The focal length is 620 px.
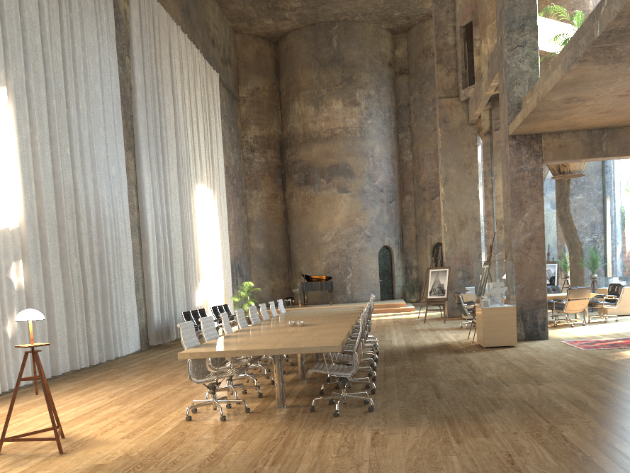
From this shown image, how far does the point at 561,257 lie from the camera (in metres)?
22.0

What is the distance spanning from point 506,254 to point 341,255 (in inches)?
531

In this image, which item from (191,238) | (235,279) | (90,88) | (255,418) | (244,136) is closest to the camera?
(255,418)

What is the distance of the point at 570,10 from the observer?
576 inches

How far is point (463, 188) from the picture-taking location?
18795 mm

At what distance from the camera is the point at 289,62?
88.7ft

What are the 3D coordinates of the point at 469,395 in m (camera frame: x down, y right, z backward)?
(1.77, 1.74, -6.79)

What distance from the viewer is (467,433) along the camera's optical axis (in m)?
5.17

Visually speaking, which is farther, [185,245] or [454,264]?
[454,264]

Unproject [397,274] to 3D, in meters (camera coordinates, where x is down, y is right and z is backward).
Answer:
(1.63, 3.52, -26.42)

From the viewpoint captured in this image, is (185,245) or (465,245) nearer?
(185,245)

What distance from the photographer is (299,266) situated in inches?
1047

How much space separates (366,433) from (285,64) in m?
23.6

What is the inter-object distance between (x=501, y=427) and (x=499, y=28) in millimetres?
9242

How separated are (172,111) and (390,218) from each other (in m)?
11.7

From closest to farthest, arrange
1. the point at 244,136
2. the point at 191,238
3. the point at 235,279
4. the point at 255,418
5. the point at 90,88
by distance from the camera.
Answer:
the point at 255,418, the point at 90,88, the point at 191,238, the point at 235,279, the point at 244,136

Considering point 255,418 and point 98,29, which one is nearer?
point 255,418

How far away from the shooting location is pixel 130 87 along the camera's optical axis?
1494 cm

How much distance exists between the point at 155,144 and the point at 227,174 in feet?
25.1

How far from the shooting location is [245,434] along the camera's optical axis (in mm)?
5626

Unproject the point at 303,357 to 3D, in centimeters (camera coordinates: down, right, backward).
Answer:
(169, -16, -862)

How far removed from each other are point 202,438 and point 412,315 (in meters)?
15.4

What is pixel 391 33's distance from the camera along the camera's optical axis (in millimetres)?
27559
